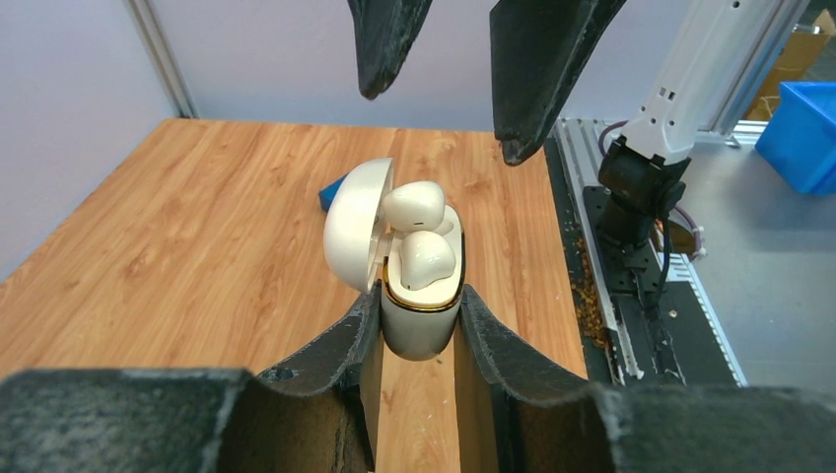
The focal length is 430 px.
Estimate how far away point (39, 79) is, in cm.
56.1
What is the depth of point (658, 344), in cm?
46.6
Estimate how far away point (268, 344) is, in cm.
46.8
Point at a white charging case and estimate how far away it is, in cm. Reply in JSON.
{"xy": [361, 246], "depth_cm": 10.2}
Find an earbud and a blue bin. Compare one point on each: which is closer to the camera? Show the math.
Earbud: pixel (428, 256), depth ≈ 11.0 cm
Blue bin: pixel (797, 143), depth ≈ 64.4 cm
Compare the depths: 11.0 < 64.4
Closer to the camera: earbud
